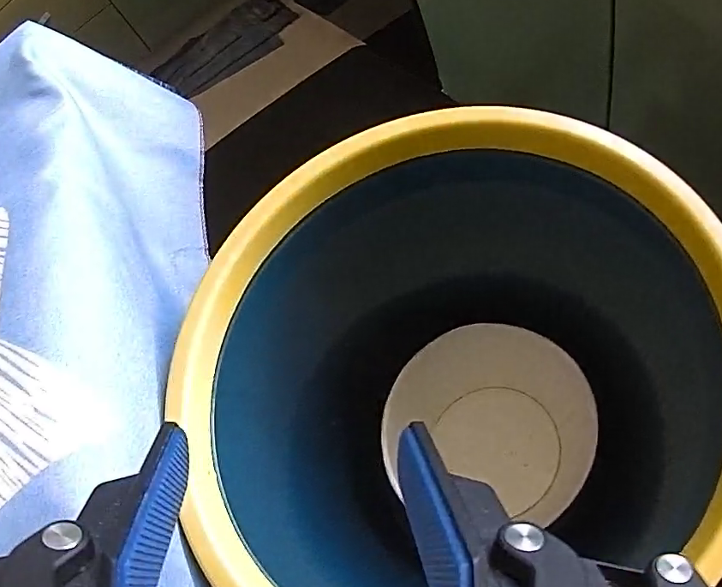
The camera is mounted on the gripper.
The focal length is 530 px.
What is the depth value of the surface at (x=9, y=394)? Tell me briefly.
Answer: The surface at (x=9, y=394) has a depth from the camera of 17.2 cm.
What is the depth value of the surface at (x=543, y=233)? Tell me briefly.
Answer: The surface at (x=543, y=233) has a depth from the camera of 24.5 cm.
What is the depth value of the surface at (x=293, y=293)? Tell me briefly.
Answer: The surface at (x=293, y=293) has a depth from the camera of 25.0 cm.
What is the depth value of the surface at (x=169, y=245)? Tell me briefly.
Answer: The surface at (x=169, y=245) has a depth from the camera of 30.3 cm.
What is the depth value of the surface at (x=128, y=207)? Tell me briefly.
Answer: The surface at (x=128, y=207) has a depth from the camera of 27.1 cm.
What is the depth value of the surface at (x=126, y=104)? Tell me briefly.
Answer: The surface at (x=126, y=104) has a depth from the camera of 31.9 cm.
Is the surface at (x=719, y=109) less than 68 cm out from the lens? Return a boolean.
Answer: true
